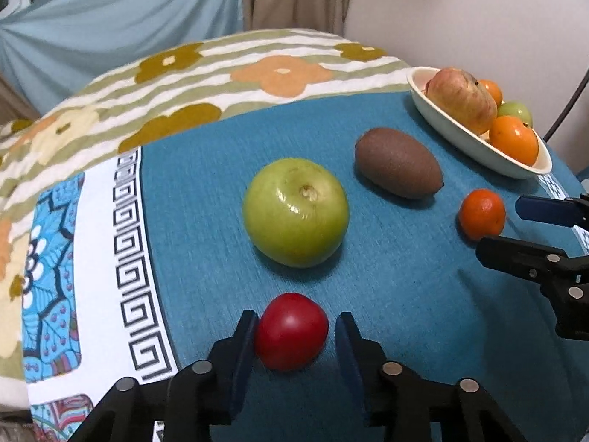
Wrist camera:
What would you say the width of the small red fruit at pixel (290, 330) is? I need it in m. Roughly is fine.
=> 0.03 metres
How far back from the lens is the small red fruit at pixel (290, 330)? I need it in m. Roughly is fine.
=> 0.10 metres
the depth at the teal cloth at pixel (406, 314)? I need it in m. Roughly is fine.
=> 0.13 metres
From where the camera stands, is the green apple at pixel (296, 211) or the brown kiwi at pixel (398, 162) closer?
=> the green apple
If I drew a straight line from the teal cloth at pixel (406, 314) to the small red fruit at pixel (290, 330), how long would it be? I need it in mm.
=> 70 millimetres
